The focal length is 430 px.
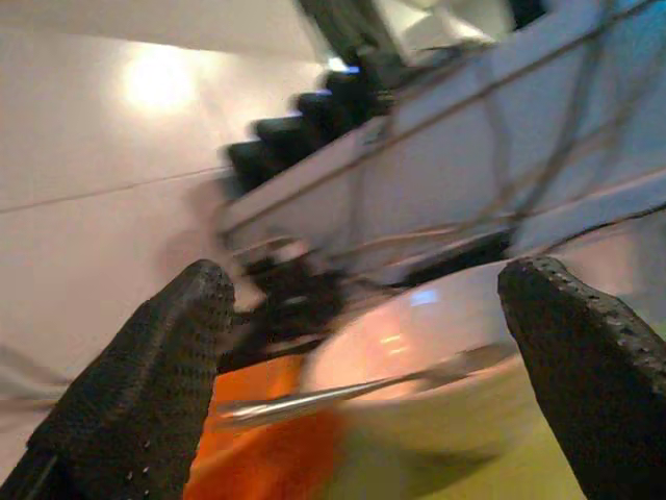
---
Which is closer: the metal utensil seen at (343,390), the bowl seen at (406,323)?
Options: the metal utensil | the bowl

the metal utensil

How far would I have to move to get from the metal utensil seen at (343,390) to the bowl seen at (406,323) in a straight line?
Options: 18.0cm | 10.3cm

10.3cm

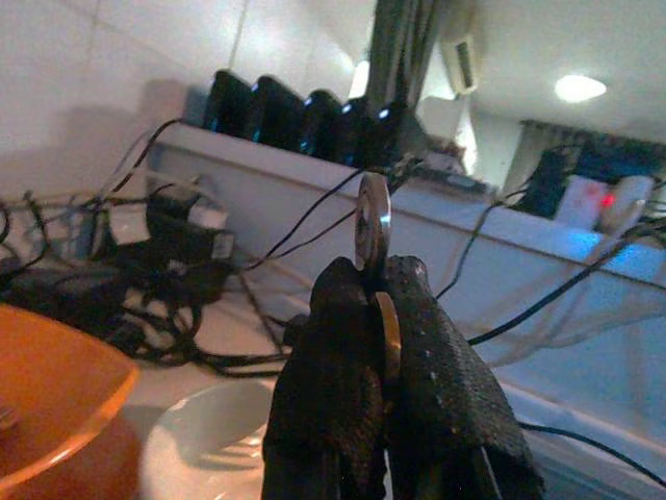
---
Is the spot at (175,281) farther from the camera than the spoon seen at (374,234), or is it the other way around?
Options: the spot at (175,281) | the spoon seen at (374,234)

the spot at (175,281)

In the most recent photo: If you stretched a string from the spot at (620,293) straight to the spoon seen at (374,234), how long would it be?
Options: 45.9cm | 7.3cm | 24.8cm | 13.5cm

45.9cm

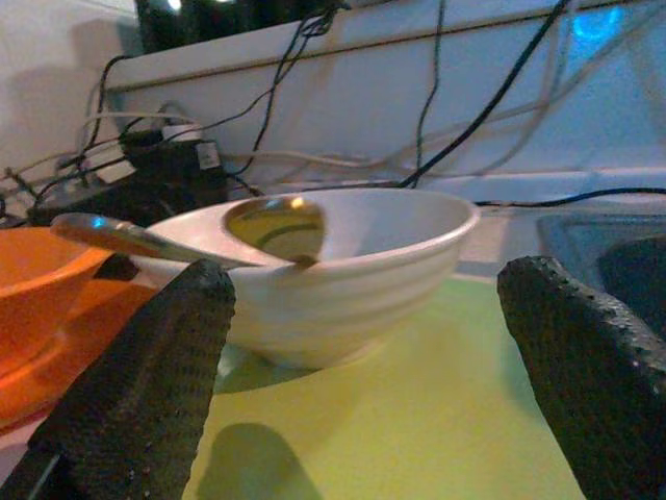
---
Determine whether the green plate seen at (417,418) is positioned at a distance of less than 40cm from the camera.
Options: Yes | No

Yes

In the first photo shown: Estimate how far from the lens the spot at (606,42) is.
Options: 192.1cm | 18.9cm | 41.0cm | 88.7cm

41.0cm

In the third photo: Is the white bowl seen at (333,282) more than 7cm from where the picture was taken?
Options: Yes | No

Yes

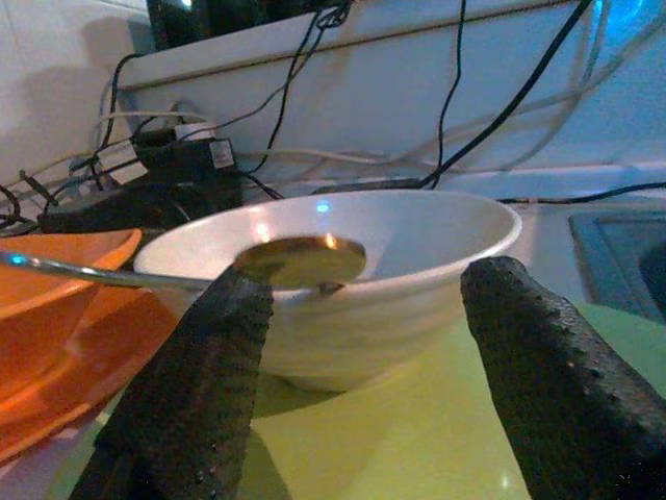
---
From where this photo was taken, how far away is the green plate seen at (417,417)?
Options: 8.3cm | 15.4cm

15.4cm

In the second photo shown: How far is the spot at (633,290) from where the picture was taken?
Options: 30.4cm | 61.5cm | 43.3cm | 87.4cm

43.3cm

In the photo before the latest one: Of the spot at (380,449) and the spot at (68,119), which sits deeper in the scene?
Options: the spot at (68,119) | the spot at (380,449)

the spot at (68,119)

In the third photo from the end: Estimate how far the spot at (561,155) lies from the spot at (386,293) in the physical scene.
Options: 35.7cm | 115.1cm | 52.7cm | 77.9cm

52.7cm

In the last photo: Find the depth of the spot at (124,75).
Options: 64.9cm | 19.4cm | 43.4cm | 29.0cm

64.9cm

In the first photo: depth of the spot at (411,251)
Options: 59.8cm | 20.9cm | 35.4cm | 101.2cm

59.8cm

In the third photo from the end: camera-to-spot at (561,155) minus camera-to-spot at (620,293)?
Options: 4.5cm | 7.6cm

7.6cm

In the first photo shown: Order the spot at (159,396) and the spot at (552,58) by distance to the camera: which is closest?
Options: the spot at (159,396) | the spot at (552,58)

the spot at (159,396)

